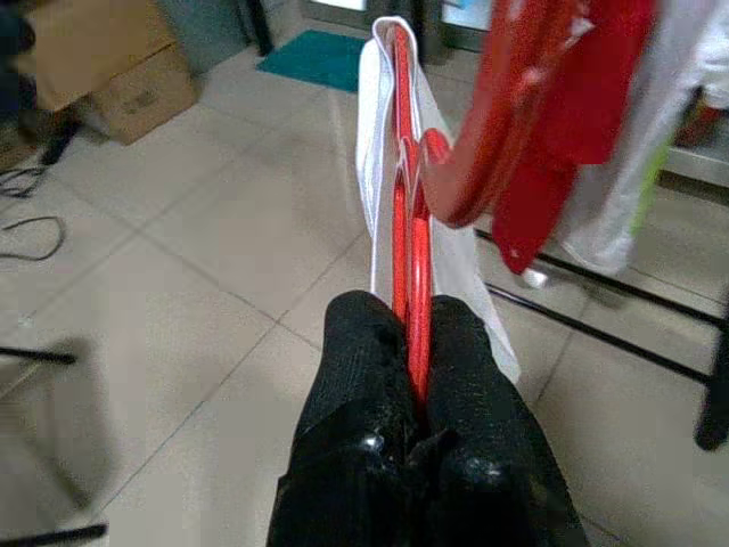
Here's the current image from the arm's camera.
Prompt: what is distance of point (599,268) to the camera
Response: 75.6 cm

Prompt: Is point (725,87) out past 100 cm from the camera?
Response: no

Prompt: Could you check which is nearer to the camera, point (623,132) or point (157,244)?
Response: point (623,132)

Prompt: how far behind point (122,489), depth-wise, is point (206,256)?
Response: 32.4 cm

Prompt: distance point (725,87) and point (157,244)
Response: 119.9 cm

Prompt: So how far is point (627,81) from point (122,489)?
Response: 102.1 cm

